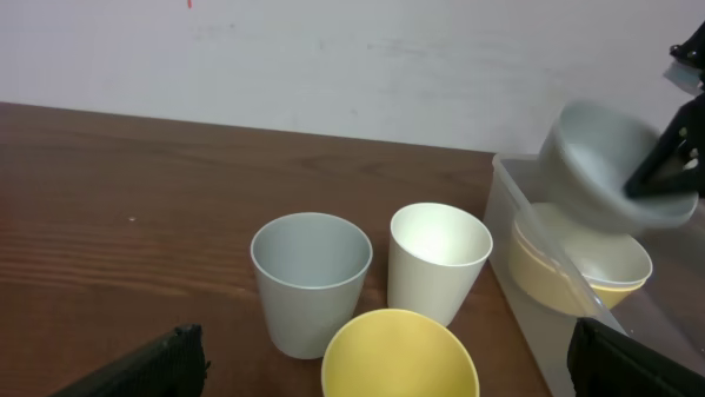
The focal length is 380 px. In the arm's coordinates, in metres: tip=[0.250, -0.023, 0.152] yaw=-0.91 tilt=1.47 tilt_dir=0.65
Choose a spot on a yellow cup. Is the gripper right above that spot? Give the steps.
Yellow cup: at (398, 370)
Where the gripper would land: below the picture
Offset right in the picture: about 0.032 m
Offset up in the picture: about 0.078 m
Picture right, in the arm's axes = (cos(yaw), sin(yaw)) = (cos(-0.91), sin(-0.91)) = (0.614, -0.790)
Picture up, in the arm's axes = (-sin(yaw), cos(yaw)) = (0.790, 0.614)
Move = offset right * picture right + offset up * picture up = 0.032 * (0.614, -0.790) + 0.078 * (0.790, 0.614) = (0.081, 0.023) m
Goal = tip + move = (0.250, -0.023) + (0.081, 0.023) = (0.331, 0.000) m
Length of the move = sqrt(0.081^2 + 0.023^2) = 0.084 m
Lined up (within 0.02 m)? 0.084 >= 0.02, so no
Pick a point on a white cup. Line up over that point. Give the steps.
White cup: at (440, 242)
Where the gripper would land: below the picture
Offset right in the picture: about 0.068 m
Offset up in the picture: about 0.195 m
Picture right, in the arm's axes = (cos(yaw), sin(yaw)) = (cos(-0.91), sin(-0.91)) = (0.614, -0.790)
Picture up, in the arm's axes = (-sin(yaw), cos(yaw)) = (0.790, 0.614)
Move = offset right * picture right + offset up * picture up = 0.068 * (0.614, -0.790) + 0.195 * (0.790, 0.614) = (0.196, 0.066) m
Goal = tip + move = (0.250, -0.023) + (0.196, 0.066) = (0.446, 0.043) m
Length of the move = sqrt(0.196^2 + 0.066^2) = 0.207 m
Lined up already (within 0.02 m)? 0.207 >= 0.02, so no
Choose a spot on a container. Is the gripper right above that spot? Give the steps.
Container: at (686, 315)
Where the gripper would land: below the picture
Offset right in the picture: about 0.306 m
Offset up in the picture: about 0.180 m
Picture right, in the arm's axes = (cos(yaw), sin(yaw)) = (cos(-0.91), sin(-0.91)) = (0.614, -0.790)
Picture up, in the arm's axes = (-sin(yaw), cos(yaw)) = (0.790, 0.614)
Move = offset right * picture right + offset up * picture up = 0.306 * (0.614, -0.790) + 0.180 * (0.790, 0.614) = (0.330, -0.131) m
Goal = tip + move = (0.250, -0.023) + (0.330, -0.131) = (0.580, -0.154) m
Length of the move = sqrt(0.330^2 + (-0.131)^2) = 0.355 m
Lined up (within 0.02 m)? 0.355 >= 0.02, so no
